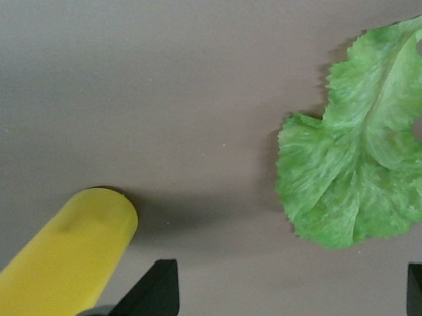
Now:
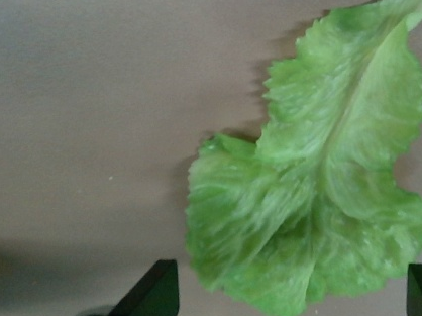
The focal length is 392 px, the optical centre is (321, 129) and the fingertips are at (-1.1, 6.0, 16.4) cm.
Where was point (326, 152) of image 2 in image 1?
[366, 124]
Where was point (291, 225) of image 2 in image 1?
[343, 176]
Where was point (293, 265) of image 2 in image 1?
[345, 206]
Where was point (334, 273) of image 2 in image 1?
[373, 216]
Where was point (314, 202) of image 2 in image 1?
[358, 160]
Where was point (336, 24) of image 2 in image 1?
[371, 39]
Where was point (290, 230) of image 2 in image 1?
[343, 180]
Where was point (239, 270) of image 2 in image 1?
[309, 209]
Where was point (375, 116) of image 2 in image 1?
[398, 96]
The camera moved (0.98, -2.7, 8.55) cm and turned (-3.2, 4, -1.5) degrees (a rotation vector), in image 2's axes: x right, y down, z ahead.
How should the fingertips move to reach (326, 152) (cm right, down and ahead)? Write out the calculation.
Match in image 1: (366, 124)
Lens distortion: small
Without the rotation = (366, 124) rotated by (3.2, -4, 1.5) degrees = (339, 103)
Disparity in y = 103 - 152 = -49 px
Pixels from centre = 103 - 129 = -26 px
Depth = (focal length × move down - pixels from centre × move ahead) / disparity = (392 × (-2.7) - (-26) × 8.55) / (-49) = (-1058.4 - (-222.3)) / (-49) = -836.1 / (-49) = 17.1 cm
Right of the camera = (x - centre x) × depth / focal length = (326 - 321) × 17.1 / 392 = 0.2 cm
Down from the camera = (y - centre y) × depth / focal length = (152 - 129) × 17.1 / 392 = 1.0 cm
Offset = (right, down, depth) - fingertips = (0.2, 1.0, 17.1) - (-1.1, 6.0, 16.4) = (1.3, -5.0, 0.7) cm
Between the fingers? no
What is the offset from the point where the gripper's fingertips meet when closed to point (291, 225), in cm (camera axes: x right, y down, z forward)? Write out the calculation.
Match in image 1: (343, 176)
Lens distortion: small
Without the rotation = (343, 176) rotated by (3.2, -4, 1.5) degrees = (315, 154)
Disparity in y = 154 - 225 = -71 px
Pixels from centre = 154 - 129 = 25 px
Depth = (focal length × move down - pixels from centre × move ahead) / disparity = (392 × (-2.7) - 25 × 8.55) / (-71) = (-1058.4 - 213.75) / (-71) = -1272.15 / (-71) = 17.9 cm
Right of the camera = (x - centre x) × depth / focal length = (291 - 321) × 17.9 / 392 = -1.4 cm
Down from the camera = (y - centre y) × depth / focal length = (225 - 129) × 17.9 / 392 = 4.4 cm
Offset = (right, down, depth) - fingertips = (-1.4, 4.4, 17.9) - (-1.1, 6.0, 16.4) = (-0.3, -1.6, 1.5) cm
Between the fingers? no
